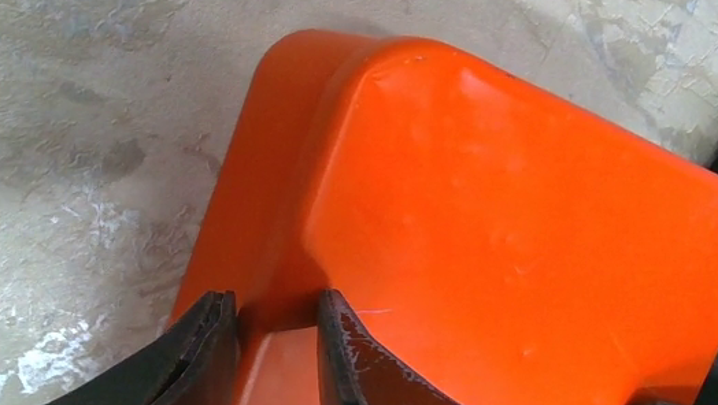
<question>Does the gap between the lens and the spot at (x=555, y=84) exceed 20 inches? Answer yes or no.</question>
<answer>No.</answer>
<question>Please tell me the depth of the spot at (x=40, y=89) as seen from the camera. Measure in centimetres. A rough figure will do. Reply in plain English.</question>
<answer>From where the picture was taken, the spot at (x=40, y=89) is about 15 centimetres away.</answer>
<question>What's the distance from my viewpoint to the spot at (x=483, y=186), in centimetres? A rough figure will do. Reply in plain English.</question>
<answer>The distance between the lens and the spot at (x=483, y=186) is 16 centimetres.</answer>
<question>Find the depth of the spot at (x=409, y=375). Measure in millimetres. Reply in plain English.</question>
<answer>In this image, the depth of the spot at (x=409, y=375) is roughly 93 millimetres.</answer>
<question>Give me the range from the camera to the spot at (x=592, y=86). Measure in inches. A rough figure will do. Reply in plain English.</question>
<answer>Along the camera's viewing axis, the spot at (x=592, y=86) is 11 inches out.</answer>
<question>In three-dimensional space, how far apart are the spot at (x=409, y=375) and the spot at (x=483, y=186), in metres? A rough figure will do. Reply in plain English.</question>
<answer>The actual distance between the spot at (x=409, y=375) and the spot at (x=483, y=186) is close to 0.08 metres.</answer>
